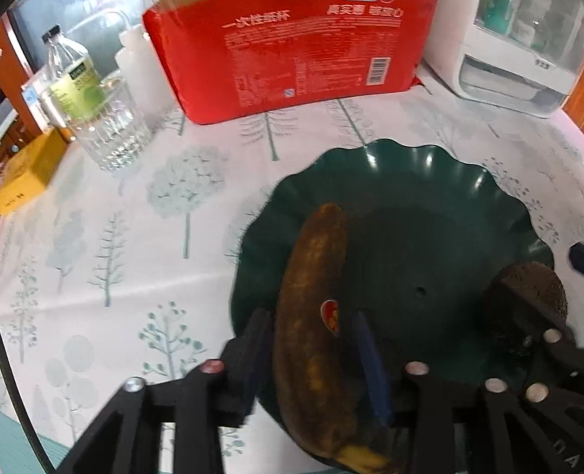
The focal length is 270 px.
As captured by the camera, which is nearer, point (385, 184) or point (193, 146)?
point (385, 184)

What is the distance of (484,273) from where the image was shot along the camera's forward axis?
0.520ft

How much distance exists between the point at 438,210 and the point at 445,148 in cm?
9.2

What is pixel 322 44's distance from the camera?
203mm

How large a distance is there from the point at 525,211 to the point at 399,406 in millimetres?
201

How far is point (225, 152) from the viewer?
246 mm

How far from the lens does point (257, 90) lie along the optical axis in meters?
0.24

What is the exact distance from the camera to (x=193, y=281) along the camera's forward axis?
0.18m

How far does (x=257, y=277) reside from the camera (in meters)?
0.16

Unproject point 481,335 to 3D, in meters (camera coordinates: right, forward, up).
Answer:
(0.126, 0.139, -0.065)

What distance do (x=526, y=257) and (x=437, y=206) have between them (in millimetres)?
87

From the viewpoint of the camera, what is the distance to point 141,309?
17.7 centimetres

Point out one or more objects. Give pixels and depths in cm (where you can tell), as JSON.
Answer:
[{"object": "dark green scalloped plate", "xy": [444, 215], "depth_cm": 18.3}, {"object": "white lidded appliance", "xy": [528, 39]}, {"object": "yellow box", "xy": [23, 175]}, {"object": "brown overripe banana", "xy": [312, 281]}, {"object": "bottle", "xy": [71, 79]}, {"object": "drinking glass", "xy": [110, 131]}]

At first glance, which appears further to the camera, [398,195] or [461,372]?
[398,195]

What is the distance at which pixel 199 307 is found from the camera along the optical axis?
175mm

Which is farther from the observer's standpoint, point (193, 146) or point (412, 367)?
point (193, 146)

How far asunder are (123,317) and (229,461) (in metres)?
0.13

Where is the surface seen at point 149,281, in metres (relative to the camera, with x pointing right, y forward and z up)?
(-0.111, 0.187, -0.034)
